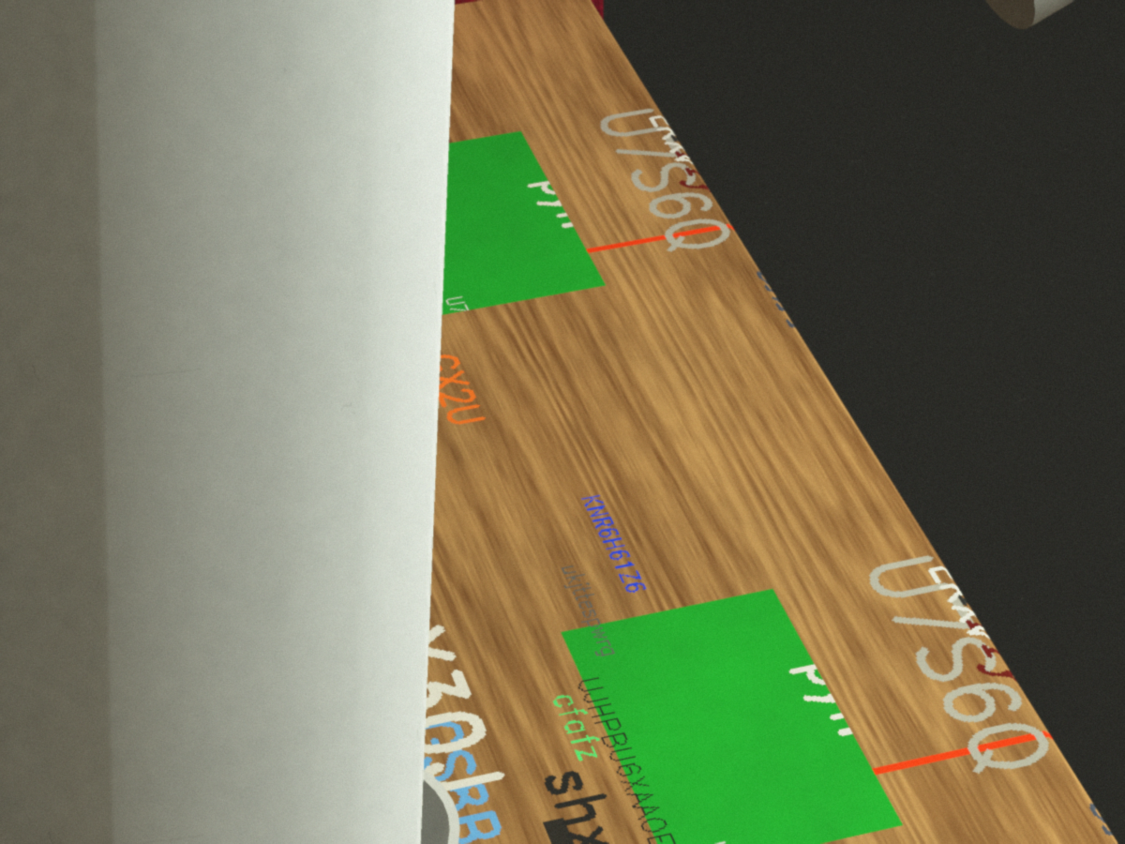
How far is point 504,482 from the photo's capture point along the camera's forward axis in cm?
119.0

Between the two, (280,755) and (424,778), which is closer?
(280,755)

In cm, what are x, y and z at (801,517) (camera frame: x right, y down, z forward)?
(8.9, 3.6, 117.0)

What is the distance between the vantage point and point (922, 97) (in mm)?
3234

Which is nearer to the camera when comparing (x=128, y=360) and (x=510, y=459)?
(x=128, y=360)

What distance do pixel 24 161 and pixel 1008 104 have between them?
2.899 m

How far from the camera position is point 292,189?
1.280 ft

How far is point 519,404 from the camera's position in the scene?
123.0 cm

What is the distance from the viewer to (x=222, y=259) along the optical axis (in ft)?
1.280

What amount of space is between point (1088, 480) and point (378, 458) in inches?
92.17

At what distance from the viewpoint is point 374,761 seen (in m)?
0.449

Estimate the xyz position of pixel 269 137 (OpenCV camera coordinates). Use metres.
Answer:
(-0.036, -0.035, 0.384)

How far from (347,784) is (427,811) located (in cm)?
50.0

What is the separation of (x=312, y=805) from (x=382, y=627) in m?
0.027

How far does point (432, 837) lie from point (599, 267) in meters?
0.415

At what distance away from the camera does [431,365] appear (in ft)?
1.407

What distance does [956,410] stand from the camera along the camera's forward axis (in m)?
2.798

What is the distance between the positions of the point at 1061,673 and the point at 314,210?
7.128ft

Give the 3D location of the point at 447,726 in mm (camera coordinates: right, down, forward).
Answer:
(-40, 105, 1081)

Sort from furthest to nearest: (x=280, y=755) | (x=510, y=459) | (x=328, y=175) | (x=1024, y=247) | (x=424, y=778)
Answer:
1. (x=1024, y=247)
2. (x=510, y=459)
3. (x=424, y=778)
4. (x=280, y=755)
5. (x=328, y=175)

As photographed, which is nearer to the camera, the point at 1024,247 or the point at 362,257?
the point at 362,257

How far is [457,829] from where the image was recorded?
0.919m

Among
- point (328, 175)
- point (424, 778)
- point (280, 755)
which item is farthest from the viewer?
point (424, 778)
